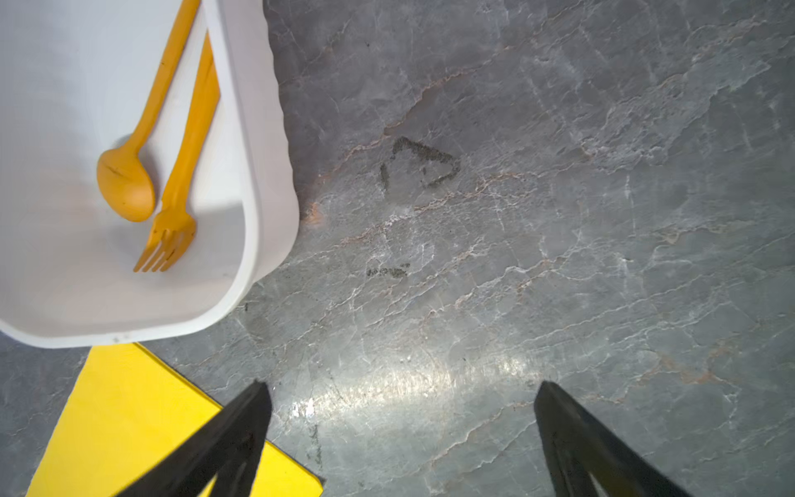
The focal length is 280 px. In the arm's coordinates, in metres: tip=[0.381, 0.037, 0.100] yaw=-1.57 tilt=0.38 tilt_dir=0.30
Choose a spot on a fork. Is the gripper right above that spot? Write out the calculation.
Fork: at (189, 142)
Spot straight below the gripper: (415, 307)
Error right in the image ≈ -0.142 m
Error up in the image ≈ 0.100 m
Image right, in the arm's axes = (cos(yaw), sin(yaw)) = (cos(-1.57), sin(-1.57)) = (0.001, -1.000)
Image up, in the arm's axes = (-sin(yaw), cos(yaw)) = (1.000, 0.001)
Move = error right * image right + error up * image up = -0.142 * (0.001, -1.000) + 0.100 * (1.000, 0.001) = (0.100, 0.142) m
Target = tip + move = (0.381, 0.037) + (0.100, 0.142) = (0.481, 0.179) m
Length of the move = sqrt(0.100^2 + 0.142^2) = 0.174 m
Lined up (within 0.02 m)? 0.174 >= 0.02, so no
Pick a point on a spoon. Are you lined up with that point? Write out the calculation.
Spoon: at (148, 116)
Spot straight below the gripper: (415, 307)
Error right in the image ≈ -0.168 m
Error up in the image ≈ 0.115 m
Image right, in the arm's axes = (cos(yaw), sin(yaw)) = (cos(-1.57), sin(-1.57)) = (0.001, -1.000)
Image up, in the arm's axes = (-sin(yaw), cos(yaw)) = (1.000, 0.001)
Move = error right * image right + error up * image up = -0.168 * (0.001, -1.000) + 0.115 * (1.000, 0.001) = (0.115, 0.168) m
Target = tip + move = (0.381, 0.037) + (0.115, 0.168) = (0.496, 0.205) m
Length of the move = sqrt(0.115^2 + 0.168^2) = 0.204 m
Lined up (within 0.02 m)? 0.204 >= 0.02, so no
